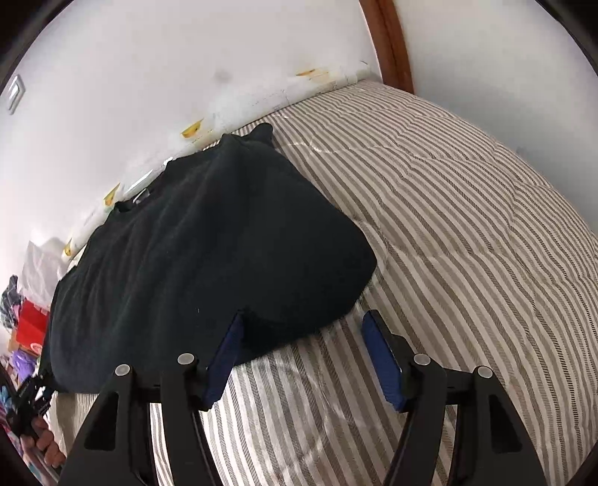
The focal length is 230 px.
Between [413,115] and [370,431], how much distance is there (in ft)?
1.126

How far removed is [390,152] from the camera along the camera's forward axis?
21.2 centimetres

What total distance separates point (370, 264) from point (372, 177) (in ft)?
0.324

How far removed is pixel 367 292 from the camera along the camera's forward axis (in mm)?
141

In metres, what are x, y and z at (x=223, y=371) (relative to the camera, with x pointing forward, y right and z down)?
(0.085, -0.034, 0.049)

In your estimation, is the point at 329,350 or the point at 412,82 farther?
the point at 412,82

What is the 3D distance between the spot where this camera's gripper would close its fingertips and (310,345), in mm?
18

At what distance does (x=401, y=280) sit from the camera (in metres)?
0.137

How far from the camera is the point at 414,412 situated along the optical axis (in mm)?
51

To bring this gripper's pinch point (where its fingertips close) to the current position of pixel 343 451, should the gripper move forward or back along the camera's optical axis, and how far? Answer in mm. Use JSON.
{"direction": "back", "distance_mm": 39}

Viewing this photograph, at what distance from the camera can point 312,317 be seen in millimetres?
132

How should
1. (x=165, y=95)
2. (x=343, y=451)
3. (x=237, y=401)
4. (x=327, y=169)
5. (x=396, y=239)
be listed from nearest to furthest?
(x=343, y=451) < (x=237, y=401) < (x=396, y=239) < (x=327, y=169) < (x=165, y=95)

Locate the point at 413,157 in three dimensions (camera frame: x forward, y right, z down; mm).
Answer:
(199, 110, -98)

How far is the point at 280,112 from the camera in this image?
1.223ft

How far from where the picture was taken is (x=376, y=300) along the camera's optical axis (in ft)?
0.444

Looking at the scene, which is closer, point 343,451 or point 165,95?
point 343,451

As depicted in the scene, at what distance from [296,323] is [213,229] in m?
0.102

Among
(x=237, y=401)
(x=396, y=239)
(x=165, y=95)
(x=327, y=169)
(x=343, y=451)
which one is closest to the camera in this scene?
(x=343, y=451)

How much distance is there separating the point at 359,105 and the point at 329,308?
0.322 metres

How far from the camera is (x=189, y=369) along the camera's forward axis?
0.229 ft

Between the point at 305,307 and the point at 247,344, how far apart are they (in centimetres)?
4.3

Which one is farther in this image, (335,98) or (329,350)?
(335,98)

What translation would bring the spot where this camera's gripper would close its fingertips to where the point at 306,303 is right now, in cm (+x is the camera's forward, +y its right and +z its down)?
(0.4, 0.0, -0.8)

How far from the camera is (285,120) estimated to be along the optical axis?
1.104 feet

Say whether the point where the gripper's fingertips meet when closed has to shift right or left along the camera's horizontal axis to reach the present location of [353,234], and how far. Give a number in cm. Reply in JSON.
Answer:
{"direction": "right", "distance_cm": 3.0}

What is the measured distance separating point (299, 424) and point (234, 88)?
52.9 cm

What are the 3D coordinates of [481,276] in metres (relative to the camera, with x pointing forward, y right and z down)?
(0.118, 0.115, 0.014)
